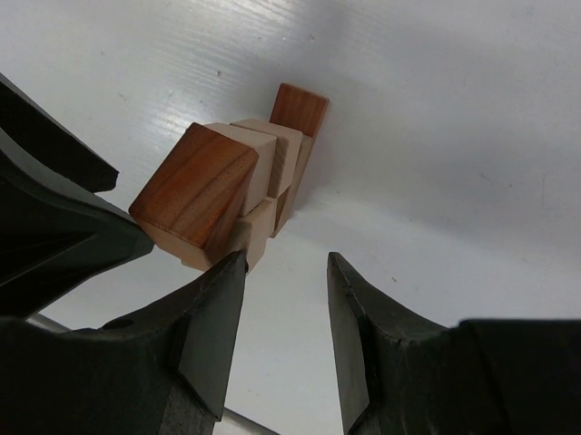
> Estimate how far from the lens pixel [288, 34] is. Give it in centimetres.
21.6cm from the camera.
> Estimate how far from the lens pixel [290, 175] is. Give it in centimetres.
18.7cm from the camera.
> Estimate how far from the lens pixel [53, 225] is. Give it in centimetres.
10.7cm from the camera.
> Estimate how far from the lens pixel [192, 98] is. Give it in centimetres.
24.3cm from the camera.
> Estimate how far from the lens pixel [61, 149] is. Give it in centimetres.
14.6cm from the camera.
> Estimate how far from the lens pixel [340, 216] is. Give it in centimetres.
24.7cm from the camera.
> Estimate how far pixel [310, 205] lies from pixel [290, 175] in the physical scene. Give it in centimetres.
Roughly 6.5cm.
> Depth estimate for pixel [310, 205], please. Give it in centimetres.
Looks like 24.9cm.
